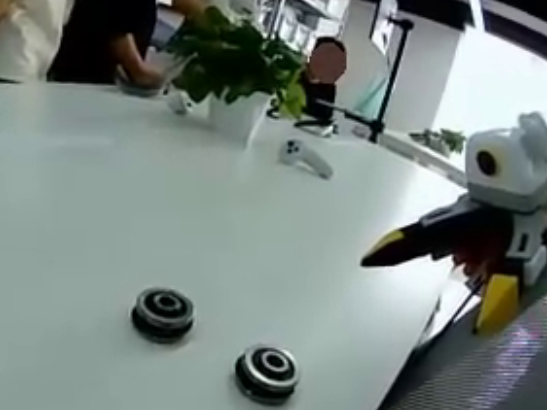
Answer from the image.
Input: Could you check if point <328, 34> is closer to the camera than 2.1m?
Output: no
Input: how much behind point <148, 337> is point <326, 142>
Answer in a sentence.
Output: Point <326, 142> is more remote from the camera than point <148, 337> by 1.177m.
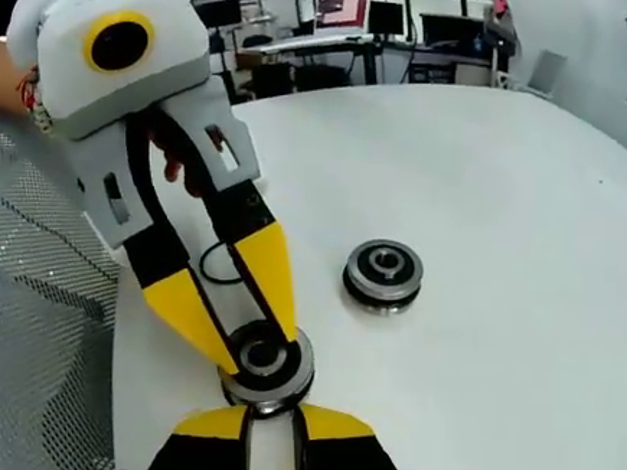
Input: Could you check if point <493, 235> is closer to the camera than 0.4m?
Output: yes
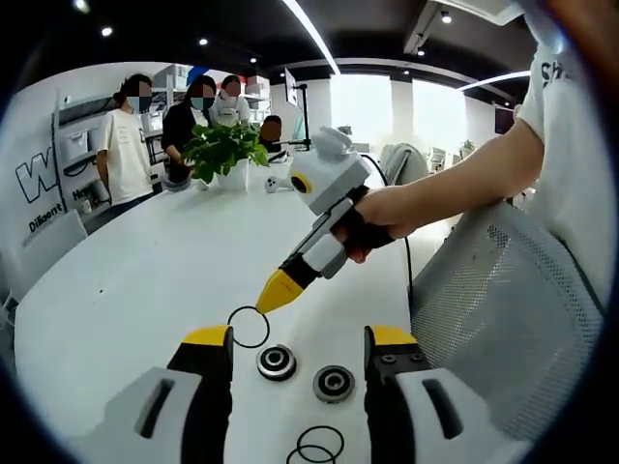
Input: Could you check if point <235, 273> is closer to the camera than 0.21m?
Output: no
